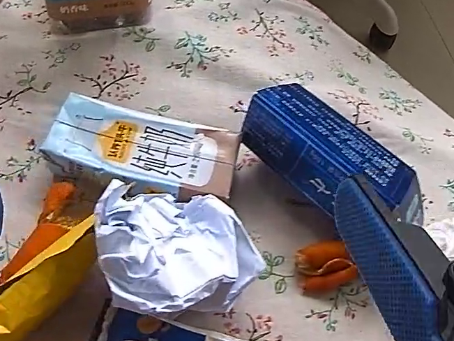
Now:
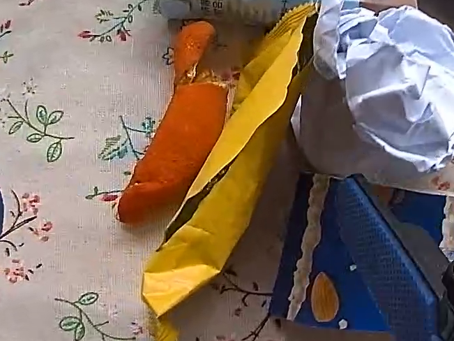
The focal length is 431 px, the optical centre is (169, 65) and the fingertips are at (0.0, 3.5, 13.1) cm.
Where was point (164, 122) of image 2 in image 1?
[25, 244]
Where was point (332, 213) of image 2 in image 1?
[118, 327]
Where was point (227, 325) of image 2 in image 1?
out of view
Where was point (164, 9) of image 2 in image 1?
[49, 167]
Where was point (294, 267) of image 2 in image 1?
out of view
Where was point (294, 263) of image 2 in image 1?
out of view
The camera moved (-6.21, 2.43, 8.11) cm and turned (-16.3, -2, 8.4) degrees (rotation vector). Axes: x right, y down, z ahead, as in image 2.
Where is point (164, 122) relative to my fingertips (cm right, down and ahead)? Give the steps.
In image 1: (25, 244)
Lens distortion: too large to triangulate
Estimated depth ≈ 16.9 cm
Right of the camera = (x - centre x) * depth / focal length = (164 - 169) * 16.9 / 431 = -0.2 cm
Down from the camera = (y - centre y) * depth / focal length = (122 - 65) * 16.9 / 431 = 2.2 cm
Offset = (right, down, depth) - fingertips = (-0.2, 2.2, 16.9) - (0.0, 3.5, 13.1) = (-0.2, -1.3, 3.8) cm
Between the fingers? no
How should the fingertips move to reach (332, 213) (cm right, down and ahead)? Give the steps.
In image 1: (118, 327)
Lens distortion: too large to triangulate
Estimated depth ≈ 14.0 cm
Right of the camera ≈ 5.8 cm
Down from the camera ≈ 5.3 cm
Offset = (right, down, depth) - fingertips = (5.8, 5.3, 14.0) - (0.0, 3.5, 13.1) = (5.8, 1.8, 0.9) cm
Between the fingers? no
